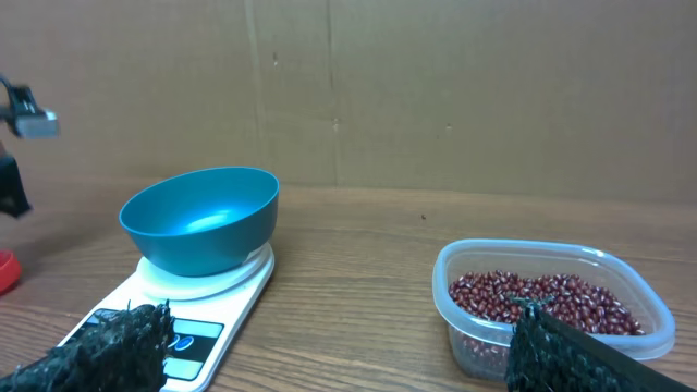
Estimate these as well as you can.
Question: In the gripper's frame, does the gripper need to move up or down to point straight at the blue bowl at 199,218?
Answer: To aim directly at the blue bowl at 199,218, the end effector must shift, in its own frame, down.

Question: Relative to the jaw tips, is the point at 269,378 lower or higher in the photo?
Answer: The point at 269,378 is lower in the photo.

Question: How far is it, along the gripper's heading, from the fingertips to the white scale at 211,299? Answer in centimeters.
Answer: 20.2 cm or so.

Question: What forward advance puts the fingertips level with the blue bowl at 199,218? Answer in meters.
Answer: Something like 0.324 m.

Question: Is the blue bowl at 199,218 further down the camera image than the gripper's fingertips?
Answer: No.

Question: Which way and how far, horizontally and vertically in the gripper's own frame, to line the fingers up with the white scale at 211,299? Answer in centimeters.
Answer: It's 13.4 cm left and 17.0 cm down in the gripper's frame.

